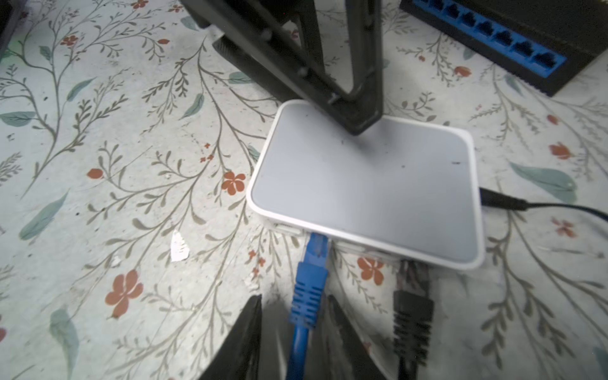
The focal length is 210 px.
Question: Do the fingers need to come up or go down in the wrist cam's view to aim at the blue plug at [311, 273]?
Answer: Up in the wrist-cam view.

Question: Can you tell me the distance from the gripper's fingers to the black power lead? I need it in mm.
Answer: 117 mm, roughly.

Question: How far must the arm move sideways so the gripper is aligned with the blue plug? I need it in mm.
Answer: Estimate: 8 mm to the right.

